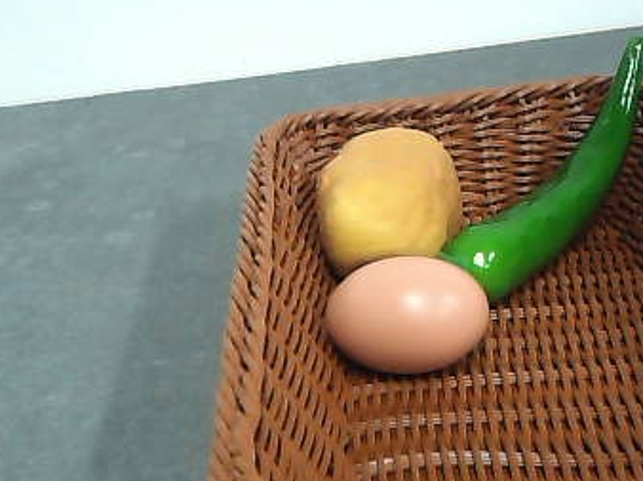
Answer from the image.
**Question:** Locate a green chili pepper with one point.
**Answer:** 554,200

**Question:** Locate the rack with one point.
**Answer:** no rack in this image

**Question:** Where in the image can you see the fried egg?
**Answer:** can't see any fried egg

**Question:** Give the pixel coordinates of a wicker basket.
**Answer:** 562,457

